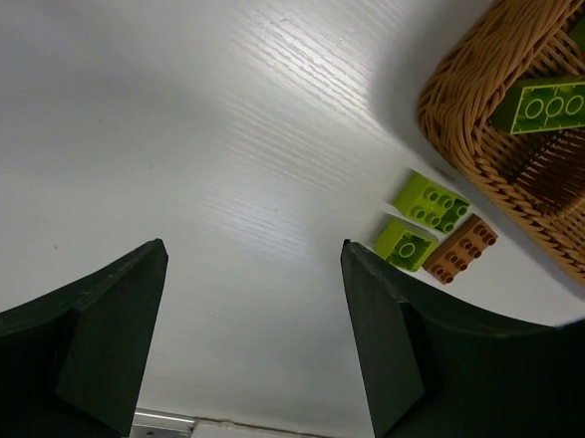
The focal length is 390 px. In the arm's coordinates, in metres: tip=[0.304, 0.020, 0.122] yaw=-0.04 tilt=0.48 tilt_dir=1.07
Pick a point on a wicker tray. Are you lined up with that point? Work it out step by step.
Wicker tray: at (519, 40)
Where the gripper would land: (217, 153)
Gap right in the image ≈ 0.152 m
Gap up in the image ≈ 0.069 m
Image right, in the arm's axes = (cos(yaw), sin(yaw)) = (cos(-0.04), sin(-0.04)) = (0.999, -0.040)
Image up, in the arm's axes = (-sin(yaw), cos(yaw)) = (0.040, 0.999)
Move = gap right × image right + gap up × image up = 0.152 × (0.999, -0.040) + 0.069 × (0.040, 0.999) = (0.155, 0.063) m
New position = tip + move = (0.304, 0.020) + (0.155, 0.063) = (0.459, 0.083) m
Length of the move = √(0.155² + 0.063²) = 0.167 m
Lined up (within 0.02 m)? 0.167 ≥ 0.02, so no
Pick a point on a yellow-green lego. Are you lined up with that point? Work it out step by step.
Yellow-green lego: at (404, 244)
Where the gripper would land: (217, 153)
Gap right in the image ≈ 0.136 m
Gap up in the image ≈ -0.079 m
Image right, in the arm's axes = (cos(yaw), sin(yaw)) = (cos(-0.04), sin(-0.04)) = (0.999, -0.040)
Image up, in the arm's axes = (-sin(yaw), cos(yaw)) = (0.040, 0.999)
Move = gap right × image right + gap up × image up = 0.136 × (0.999, -0.040) + (-0.079) × (0.040, 0.999) = (0.133, -0.084) m
New position = tip + move = (0.304, 0.020) + (0.133, -0.084) = (0.437, -0.064) m
Length of the move = √(0.133² + (-0.084)²) = 0.157 m
Lined up (within 0.02 m)? 0.157 ≥ 0.02, so no
